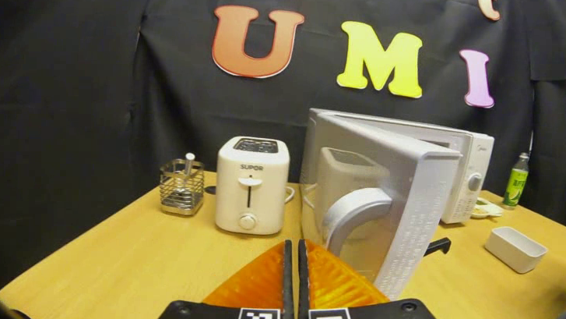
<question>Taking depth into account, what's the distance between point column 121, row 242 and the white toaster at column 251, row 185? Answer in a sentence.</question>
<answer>The estimated distance from the white toaster at column 251, row 185 to point column 121, row 242 is 24.4 centimeters.</answer>
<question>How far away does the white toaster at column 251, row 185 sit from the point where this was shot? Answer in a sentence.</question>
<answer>The white toaster at column 251, row 185 is at a depth of 38.6 centimeters.</answer>
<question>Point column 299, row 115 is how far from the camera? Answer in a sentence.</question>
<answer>Looking through the camera, point column 299, row 115 is about 80.4 centimeters away.</answer>
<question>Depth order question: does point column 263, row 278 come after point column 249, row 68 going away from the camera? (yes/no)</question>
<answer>no</answer>
